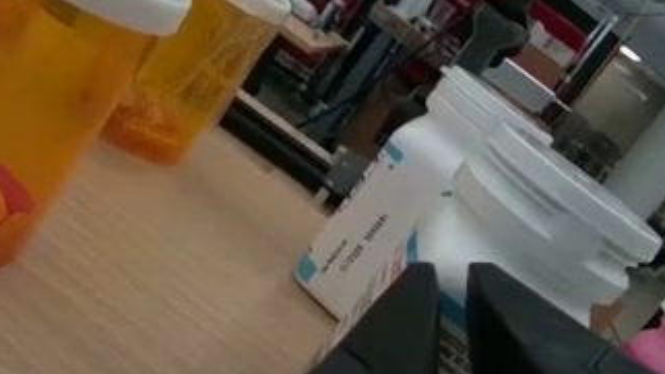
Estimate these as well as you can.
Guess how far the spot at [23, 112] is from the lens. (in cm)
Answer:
13
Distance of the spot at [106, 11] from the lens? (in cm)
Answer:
12
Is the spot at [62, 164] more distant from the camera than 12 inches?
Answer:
No.
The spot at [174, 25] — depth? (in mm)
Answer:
128
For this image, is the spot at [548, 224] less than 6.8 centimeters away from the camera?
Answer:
No.
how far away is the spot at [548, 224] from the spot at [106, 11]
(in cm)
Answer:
8
